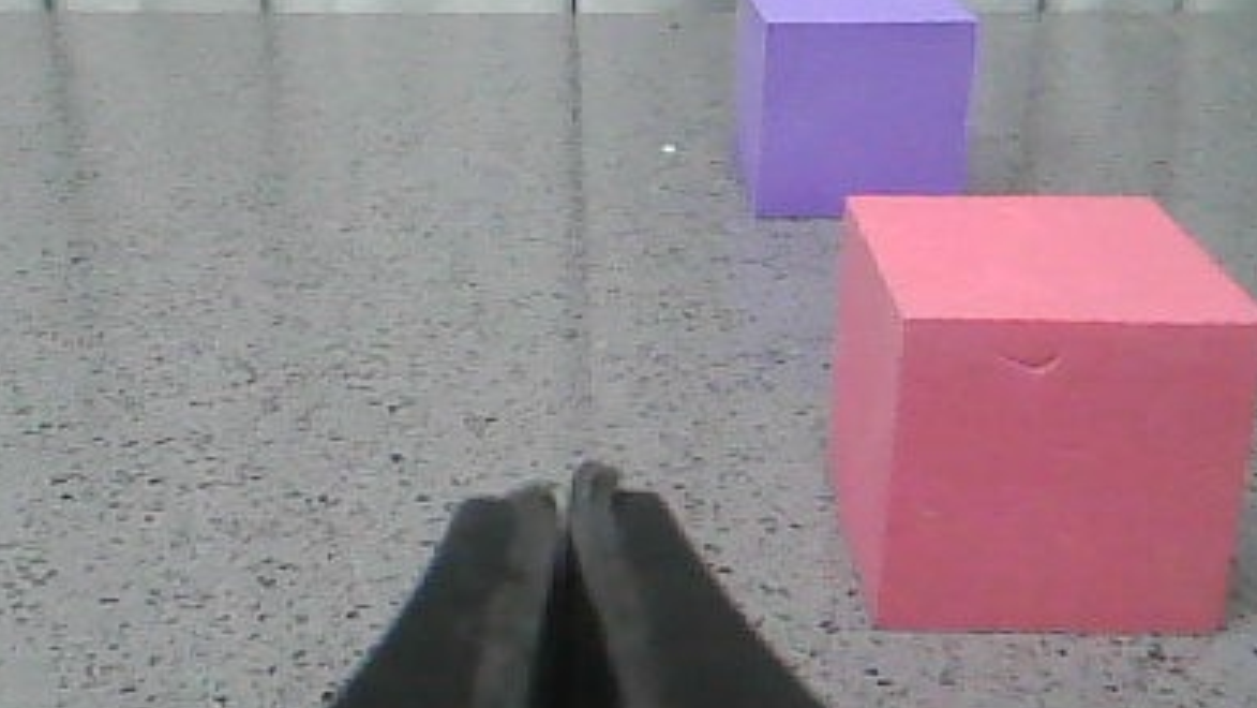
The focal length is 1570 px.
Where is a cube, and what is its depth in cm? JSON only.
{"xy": [1046, 355], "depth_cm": 25.6}
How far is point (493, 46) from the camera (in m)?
0.67
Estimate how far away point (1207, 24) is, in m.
0.70
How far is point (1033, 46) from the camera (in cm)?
66.4
